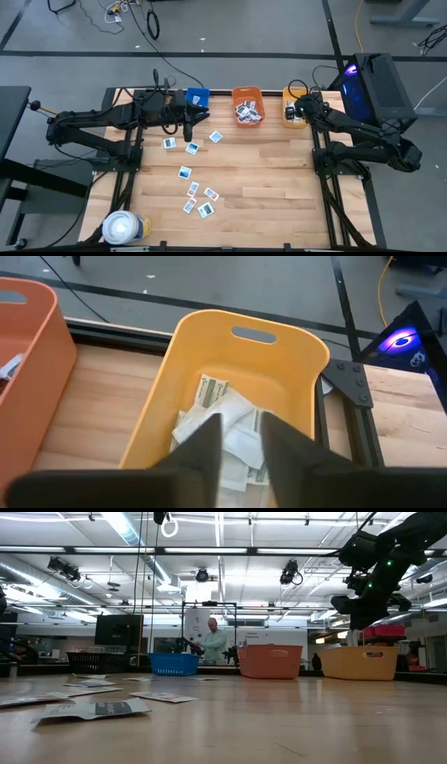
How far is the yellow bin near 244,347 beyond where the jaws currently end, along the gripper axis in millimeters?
Approximately 153 millimeters.
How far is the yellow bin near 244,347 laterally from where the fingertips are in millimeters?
14 millimeters right to line up with the yellow bin near 244,347.
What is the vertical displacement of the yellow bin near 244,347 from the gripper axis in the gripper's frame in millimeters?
Offset is 5 millimeters up.
